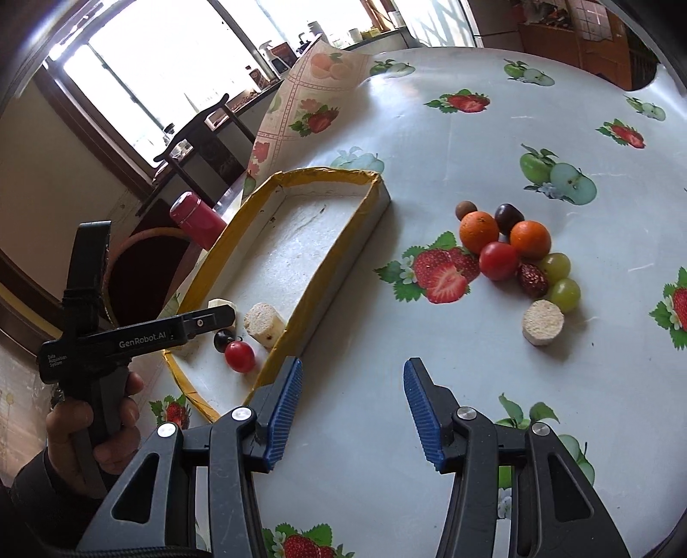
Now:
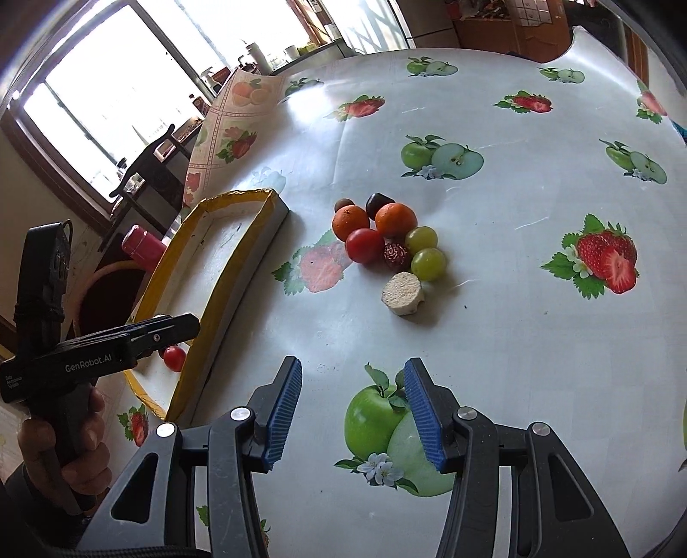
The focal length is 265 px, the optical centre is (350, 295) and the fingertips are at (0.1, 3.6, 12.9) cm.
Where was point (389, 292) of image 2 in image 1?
[531, 320]
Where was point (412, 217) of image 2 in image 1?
[549, 241]
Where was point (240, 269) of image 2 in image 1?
[339, 261]
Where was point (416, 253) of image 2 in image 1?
[557, 282]
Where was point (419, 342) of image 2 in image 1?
[553, 376]
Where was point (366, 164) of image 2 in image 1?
[483, 167]
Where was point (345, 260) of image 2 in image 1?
[469, 272]
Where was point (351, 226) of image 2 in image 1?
[485, 237]
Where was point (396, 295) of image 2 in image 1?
[539, 325]
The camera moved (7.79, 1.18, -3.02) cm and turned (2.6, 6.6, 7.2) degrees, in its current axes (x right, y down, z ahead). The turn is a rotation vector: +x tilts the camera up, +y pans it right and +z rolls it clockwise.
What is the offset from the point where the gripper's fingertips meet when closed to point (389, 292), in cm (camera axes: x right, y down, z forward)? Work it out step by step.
In image 1: (531, 320)
Lens distortion: too large to triangulate
Depth ≈ 19.2 cm
Right of the camera = (x - centre x) × depth / focal length = (389 - 350) × 19.2 / 265 = 2.8 cm
Down from the camera = (y - centre y) × depth / focal length = (292 - 295) × 19.2 / 265 = -0.2 cm
From the fingertips = (right, down, depth) - fingertips = (2.8, -0.2, 19.2) - (0.1, 3.6, 12.9) = (2.7, -3.8, 6.3) cm
Between the fingers? no
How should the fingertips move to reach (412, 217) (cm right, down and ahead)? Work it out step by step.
In image 1: (549, 241)
Lens distortion: too large to triangulate
Depth ≈ 20.8 cm
Right of the camera ≈ 5.1 cm
Down from the camera ≈ -6.4 cm
From the fingertips = (right, down, depth) - fingertips = (5.1, -6.4, 20.8) - (0.1, 3.6, 12.9) = (5.0, -10.0, 7.9) cm
Between the fingers? no
